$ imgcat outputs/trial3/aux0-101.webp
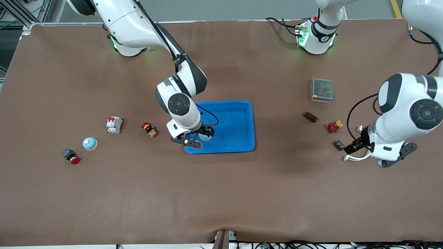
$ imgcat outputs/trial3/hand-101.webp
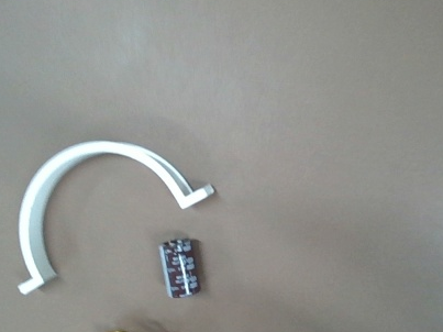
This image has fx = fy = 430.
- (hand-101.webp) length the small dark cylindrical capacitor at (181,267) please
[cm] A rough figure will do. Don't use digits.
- Five centimetres.
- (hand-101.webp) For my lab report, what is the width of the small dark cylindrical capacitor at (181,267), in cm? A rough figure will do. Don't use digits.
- Three centimetres.
